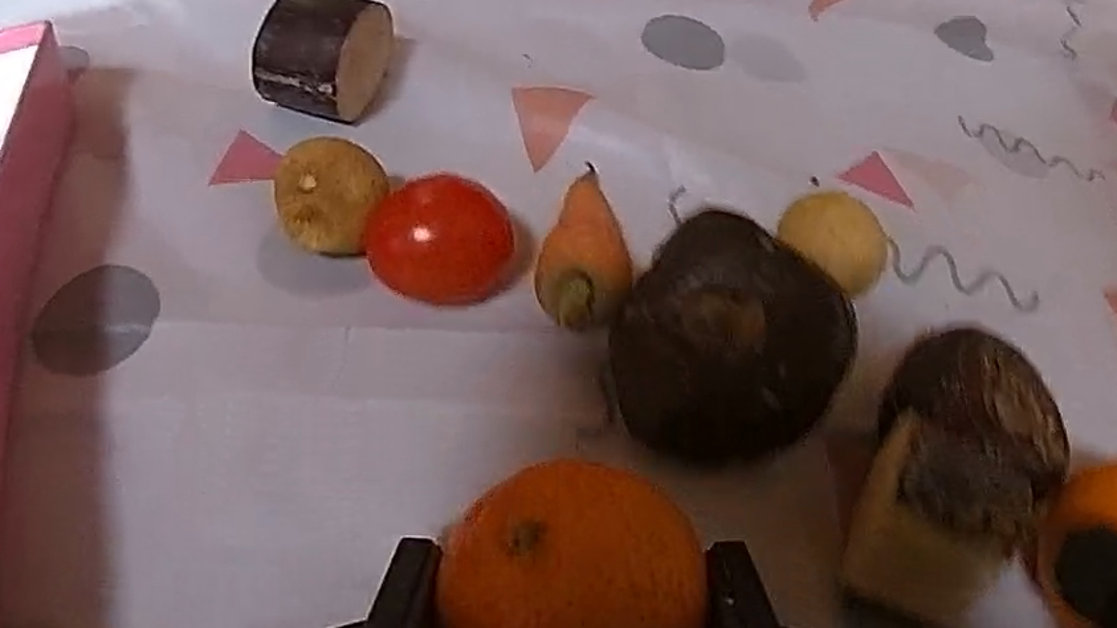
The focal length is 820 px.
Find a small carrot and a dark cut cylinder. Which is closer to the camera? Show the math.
Small carrot: pixel (582, 257), depth ≈ 16.3 cm
Dark cut cylinder: pixel (319, 53), depth ≈ 19.3 cm
Depths: 16.3 < 19.3
Answer: small carrot
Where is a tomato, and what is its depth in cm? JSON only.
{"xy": [439, 236], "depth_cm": 16.2}
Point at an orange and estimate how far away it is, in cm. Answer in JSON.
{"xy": [571, 595], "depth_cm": 9.8}
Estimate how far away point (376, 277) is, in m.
0.167
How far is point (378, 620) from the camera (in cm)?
9.7
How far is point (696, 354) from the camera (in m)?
0.146
